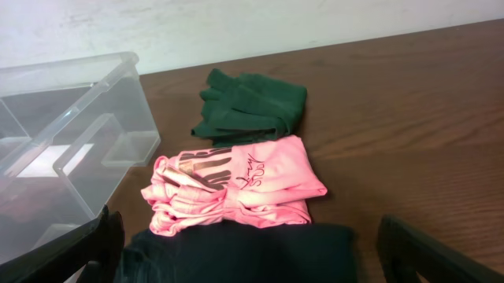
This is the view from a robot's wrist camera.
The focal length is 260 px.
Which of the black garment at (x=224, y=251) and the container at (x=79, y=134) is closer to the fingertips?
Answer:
Pretty sure it's the black garment.
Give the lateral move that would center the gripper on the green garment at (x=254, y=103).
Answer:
Roughly 0.5 centimeters to the right for the green garment at (x=254, y=103).
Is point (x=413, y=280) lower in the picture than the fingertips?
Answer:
Yes.
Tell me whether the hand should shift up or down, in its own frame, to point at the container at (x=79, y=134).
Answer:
In the gripper's own frame, pointing straight at the container at (x=79, y=134) requires the gripper to move down.
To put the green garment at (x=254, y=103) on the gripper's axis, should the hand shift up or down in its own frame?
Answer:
In the gripper's frame, pointing straight at the green garment at (x=254, y=103) requires the gripper to move down.
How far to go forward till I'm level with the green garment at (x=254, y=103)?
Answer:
Estimated 25.8 centimeters.
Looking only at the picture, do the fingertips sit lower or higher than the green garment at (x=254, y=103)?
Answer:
The fingertips are lower in the picture.
